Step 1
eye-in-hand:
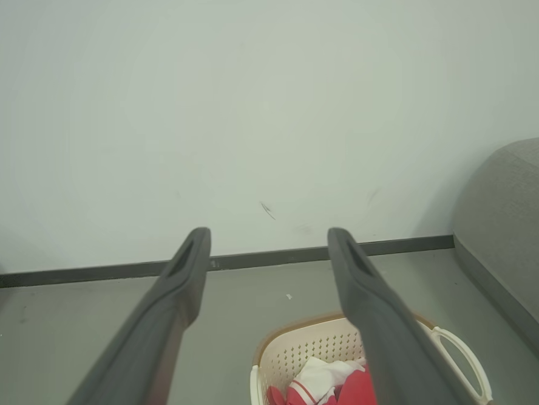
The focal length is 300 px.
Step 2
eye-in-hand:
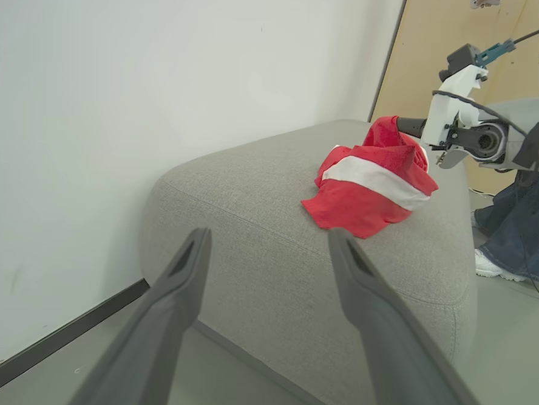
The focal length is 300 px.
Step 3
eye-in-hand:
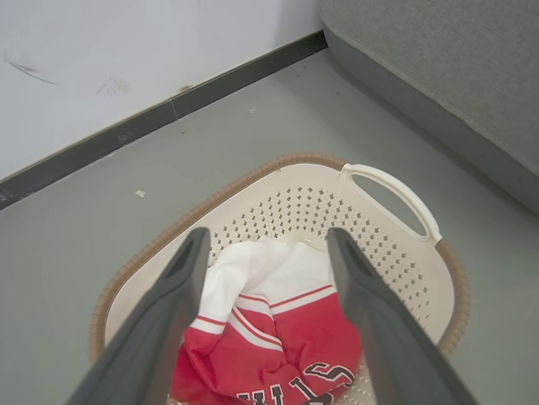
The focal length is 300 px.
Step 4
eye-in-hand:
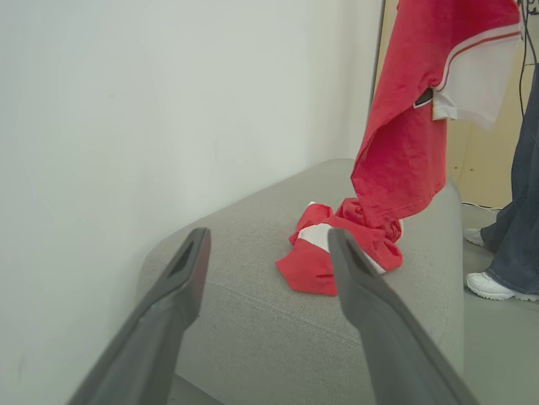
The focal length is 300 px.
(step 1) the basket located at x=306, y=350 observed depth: 482 mm
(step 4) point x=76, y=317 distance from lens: 534 mm
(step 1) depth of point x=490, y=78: 560 mm
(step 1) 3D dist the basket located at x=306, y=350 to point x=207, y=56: 529 mm
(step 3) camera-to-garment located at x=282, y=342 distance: 320 mm
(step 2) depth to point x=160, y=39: 476 mm
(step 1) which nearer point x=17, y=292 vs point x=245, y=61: Point x=245, y=61
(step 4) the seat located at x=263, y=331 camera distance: 414 mm
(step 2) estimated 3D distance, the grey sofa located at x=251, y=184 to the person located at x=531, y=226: 911 mm
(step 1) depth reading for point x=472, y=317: 622 mm
